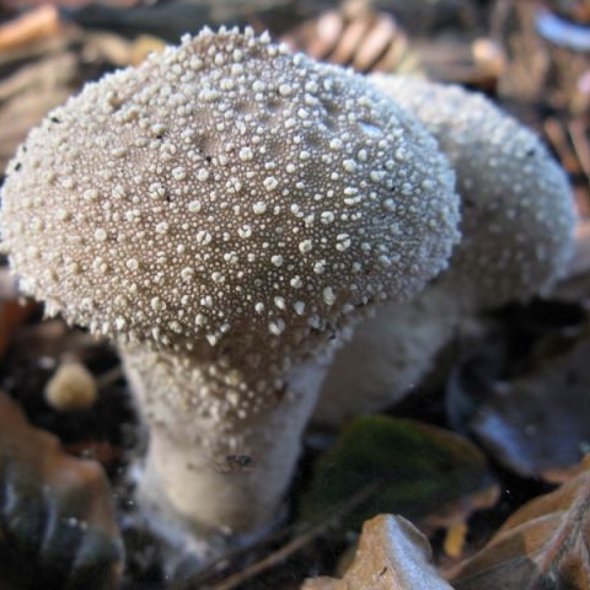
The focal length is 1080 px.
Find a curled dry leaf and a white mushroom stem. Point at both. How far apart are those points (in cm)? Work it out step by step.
Curled dry leaf: pixel (400, 475), depth ≈ 13.1 cm
White mushroom stem: pixel (215, 448), depth ≈ 12.7 cm
Difference in the image plane ≈ 2.3 cm
Depth difference = 13.1 − 12.7 = 0.4 cm
Total distance = √(difference in the image plane² + depth difference²) = √(2.3² + 0.4²) = 2.3 cm
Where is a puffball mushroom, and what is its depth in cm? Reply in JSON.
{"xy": [224, 251], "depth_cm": 10.1}
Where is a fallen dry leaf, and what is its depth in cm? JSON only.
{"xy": [567, 530], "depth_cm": 11.0}
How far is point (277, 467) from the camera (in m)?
0.133
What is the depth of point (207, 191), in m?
0.101
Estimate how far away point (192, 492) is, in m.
0.133
